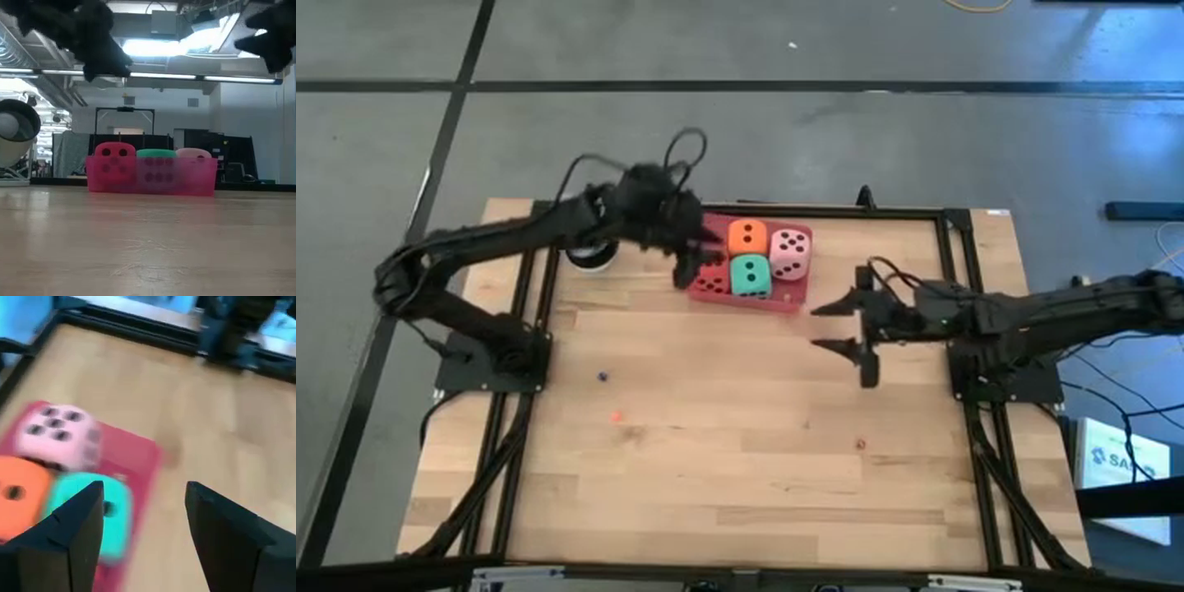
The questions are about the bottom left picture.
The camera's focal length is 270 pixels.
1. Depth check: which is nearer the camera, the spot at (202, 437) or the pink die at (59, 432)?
The pink die at (59, 432).
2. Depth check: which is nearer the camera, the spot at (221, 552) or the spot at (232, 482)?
The spot at (221, 552).
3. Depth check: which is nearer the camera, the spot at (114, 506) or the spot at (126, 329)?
The spot at (114, 506).
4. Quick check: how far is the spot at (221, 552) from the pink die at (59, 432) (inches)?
9.6 inches.
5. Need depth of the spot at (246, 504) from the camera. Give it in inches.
15.8 inches.
